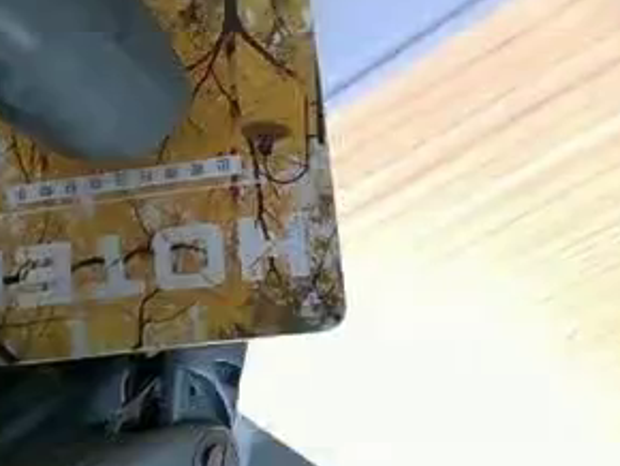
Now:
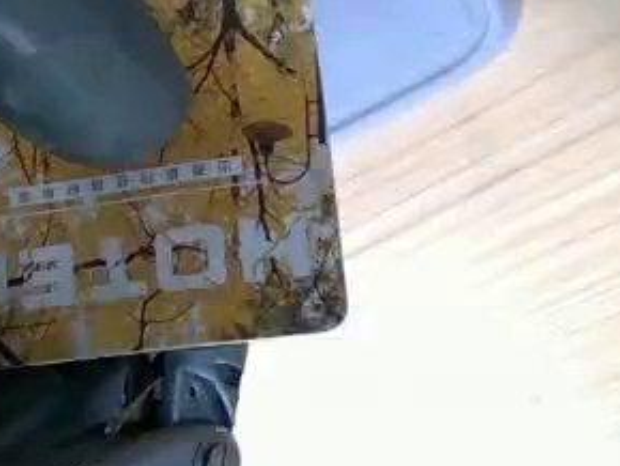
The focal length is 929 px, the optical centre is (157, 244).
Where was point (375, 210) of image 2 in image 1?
[402, 148]
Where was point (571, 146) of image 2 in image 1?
[601, 74]
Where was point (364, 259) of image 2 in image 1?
[396, 200]
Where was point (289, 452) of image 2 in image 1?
[320, 408]
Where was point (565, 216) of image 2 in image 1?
[595, 149]
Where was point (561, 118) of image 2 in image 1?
[591, 45]
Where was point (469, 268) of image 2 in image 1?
[499, 207]
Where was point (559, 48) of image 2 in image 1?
out of view
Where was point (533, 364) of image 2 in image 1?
[562, 307]
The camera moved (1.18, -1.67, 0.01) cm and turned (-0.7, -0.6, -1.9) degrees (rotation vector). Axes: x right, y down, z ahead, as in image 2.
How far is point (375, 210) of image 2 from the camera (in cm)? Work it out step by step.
In image 1: (402, 148)
Lens distortion: small
Corrected for the turn = (402, 148) rotated by (0.7, 0.6, 1.9) degrees = (416, 145)
Shift in y = 145 − 210 = -65 px
Pixels from centre = 145 − 244 = -99 px
Depth = (focal length × move down − pixels from centre × move ahead) / shift = (929 × (-1.67) − (-99) × 0.01) / (-65) = (-1551.43 − (-0.99)) / (-65) = -1550.44 / (-65) = 23.9 cm
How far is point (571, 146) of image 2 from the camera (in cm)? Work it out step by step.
In image 1: (601, 74)
Lens distortion: small
Corrected for the turn = (601, 74) rotated by (0.7, 0.6, 1.9) degrees = (620, 76)
Shift in y = 76 − 146 = -70 px
Pixels from centre = 76 − 244 = -168 px
Depth = (focal length × move down − pixels from centre × move ahead) / shift = (929 × (-1.67) − (-168) × 0.01) / (-70) = (-1551.43 − (-1.68)) / (-70) = -1549.75 / (-70) = 22.1 cm
